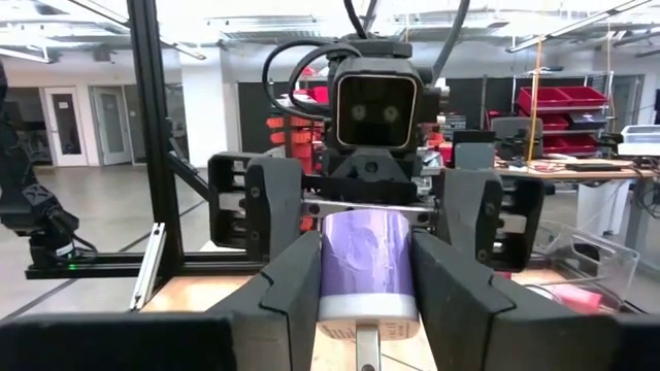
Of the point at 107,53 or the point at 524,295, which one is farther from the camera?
the point at 107,53

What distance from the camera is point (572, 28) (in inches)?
182.13

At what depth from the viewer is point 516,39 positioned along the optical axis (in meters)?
4.80

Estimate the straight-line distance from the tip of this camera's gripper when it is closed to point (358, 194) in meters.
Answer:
0.08

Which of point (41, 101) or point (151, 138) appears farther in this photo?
point (41, 101)

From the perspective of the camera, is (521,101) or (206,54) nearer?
(521,101)

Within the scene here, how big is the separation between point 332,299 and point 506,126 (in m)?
3.13

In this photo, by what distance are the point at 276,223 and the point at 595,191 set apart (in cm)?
367.8

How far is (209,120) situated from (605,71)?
18.901 ft

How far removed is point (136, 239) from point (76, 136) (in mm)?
3071

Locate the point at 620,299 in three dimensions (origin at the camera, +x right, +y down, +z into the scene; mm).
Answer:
(408, 159, 465)

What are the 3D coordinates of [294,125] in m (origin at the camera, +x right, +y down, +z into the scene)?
(-0.275, -0.452, 2.450)

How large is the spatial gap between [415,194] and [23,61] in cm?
651.3

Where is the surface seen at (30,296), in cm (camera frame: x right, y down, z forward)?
(-211.6, 77.0, 231.2)

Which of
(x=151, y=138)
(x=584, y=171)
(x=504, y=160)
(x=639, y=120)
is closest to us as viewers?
(x=151, y=138)

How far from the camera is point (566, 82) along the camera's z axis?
188.94 inches

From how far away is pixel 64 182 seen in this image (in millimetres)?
4659

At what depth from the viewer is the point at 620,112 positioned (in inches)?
179.87

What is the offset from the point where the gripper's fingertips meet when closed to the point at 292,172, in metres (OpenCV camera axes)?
(-0.030, -0.026, 0.058)

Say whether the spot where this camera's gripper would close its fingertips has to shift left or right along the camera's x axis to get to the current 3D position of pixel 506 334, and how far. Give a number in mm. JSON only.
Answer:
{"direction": "right", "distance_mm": 18}

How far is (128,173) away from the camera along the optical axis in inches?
197.27

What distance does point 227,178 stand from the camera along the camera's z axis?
195mm

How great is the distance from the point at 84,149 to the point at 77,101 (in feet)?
2.32

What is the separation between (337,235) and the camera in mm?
96

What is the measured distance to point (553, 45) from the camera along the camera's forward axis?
15.634ft

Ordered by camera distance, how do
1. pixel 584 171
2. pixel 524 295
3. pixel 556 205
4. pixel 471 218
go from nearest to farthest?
pixel 524 295, pixel 471 218, pixel 584 171, pixel 556 205

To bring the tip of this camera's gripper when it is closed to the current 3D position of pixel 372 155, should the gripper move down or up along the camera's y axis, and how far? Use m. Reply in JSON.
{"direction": "up", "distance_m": 0.036}
